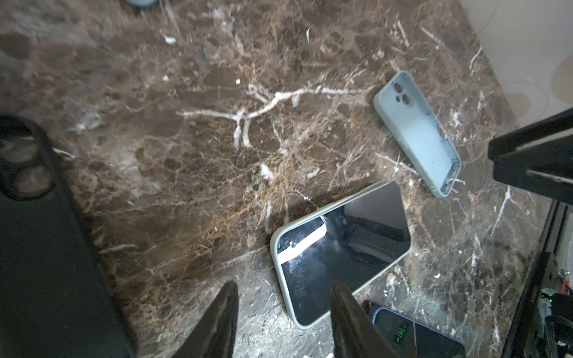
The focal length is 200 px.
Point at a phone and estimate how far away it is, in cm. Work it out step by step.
Location: (345, 242)
Opposite edges: (322, 207), (361, 288)
Size in pixels = √((361 - 322)² + (288 - 207)²) = 90 px
Actual size ≈ 7.7 cm
Distance = focal length · actual size / size in pixels = 200 · 7.7 / 90 = 17.1 cm
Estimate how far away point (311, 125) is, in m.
0.197
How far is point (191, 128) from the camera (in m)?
0.151
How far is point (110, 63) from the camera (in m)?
0.137
